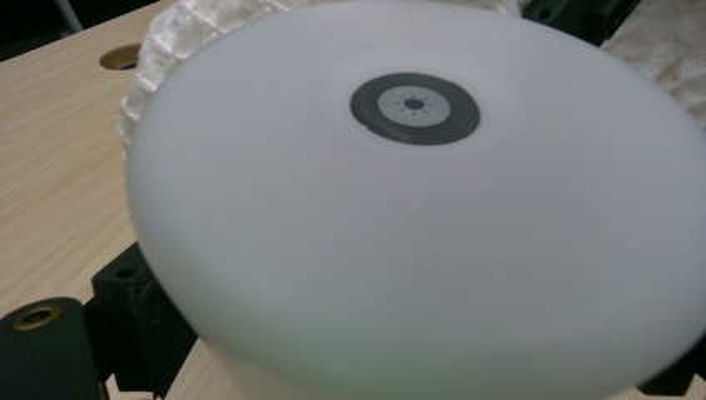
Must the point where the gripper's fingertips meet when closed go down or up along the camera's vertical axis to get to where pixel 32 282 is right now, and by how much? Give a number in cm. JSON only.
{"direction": "down", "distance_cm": 3.1}

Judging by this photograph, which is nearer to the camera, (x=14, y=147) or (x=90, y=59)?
(x=14, y=147)

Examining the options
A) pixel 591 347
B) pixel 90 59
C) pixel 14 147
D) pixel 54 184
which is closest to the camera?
pixel 591 347

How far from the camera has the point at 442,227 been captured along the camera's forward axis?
0.038 m

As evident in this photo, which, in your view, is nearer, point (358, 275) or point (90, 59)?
point (358, 275)

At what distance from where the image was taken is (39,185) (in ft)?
0.687

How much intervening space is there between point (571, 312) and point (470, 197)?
0.60 inches

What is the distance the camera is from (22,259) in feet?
0.578

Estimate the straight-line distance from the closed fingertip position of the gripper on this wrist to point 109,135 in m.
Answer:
0.222

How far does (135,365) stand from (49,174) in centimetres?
21.5

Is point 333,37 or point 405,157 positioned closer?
point 405,157

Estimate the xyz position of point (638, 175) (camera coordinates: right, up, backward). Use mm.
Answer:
(35, 3, -44)

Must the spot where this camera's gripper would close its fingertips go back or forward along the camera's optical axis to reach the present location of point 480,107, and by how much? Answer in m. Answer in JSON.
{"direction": "back", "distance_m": 0.059}

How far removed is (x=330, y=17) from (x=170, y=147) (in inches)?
1.66

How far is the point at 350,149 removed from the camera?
0.152 ft

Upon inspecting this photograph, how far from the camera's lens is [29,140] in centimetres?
23.7

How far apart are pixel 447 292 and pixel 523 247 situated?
10 mm

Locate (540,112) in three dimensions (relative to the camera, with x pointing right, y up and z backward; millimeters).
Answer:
(28, 13, -54)

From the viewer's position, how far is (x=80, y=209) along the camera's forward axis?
19.8cm

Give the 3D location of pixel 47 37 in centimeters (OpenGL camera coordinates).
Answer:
(-147.0, 78.2, -172.6)

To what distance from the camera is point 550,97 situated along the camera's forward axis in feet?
0.184

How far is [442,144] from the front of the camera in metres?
0.048

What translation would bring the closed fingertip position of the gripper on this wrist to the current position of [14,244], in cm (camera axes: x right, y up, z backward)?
(-18.1, -1.5, -6.8)

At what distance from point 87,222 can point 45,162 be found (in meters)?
0.068

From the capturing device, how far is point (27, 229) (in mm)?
188

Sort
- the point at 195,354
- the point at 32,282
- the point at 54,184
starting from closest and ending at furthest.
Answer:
the point at 195,354, the point at 32,282, the point at 54,184
